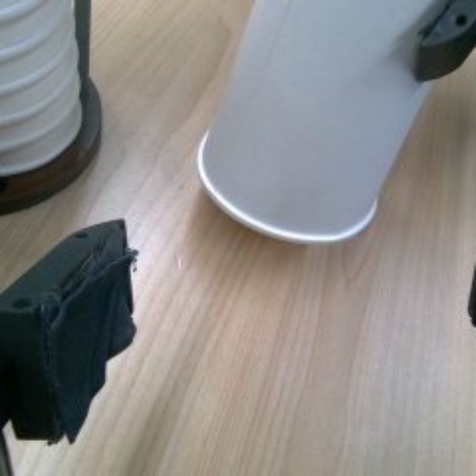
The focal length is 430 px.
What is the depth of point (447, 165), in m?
0.282
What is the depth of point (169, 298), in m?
0.186
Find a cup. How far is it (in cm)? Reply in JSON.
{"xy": [314, 119], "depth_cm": 14.8}
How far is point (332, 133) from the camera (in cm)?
15.0
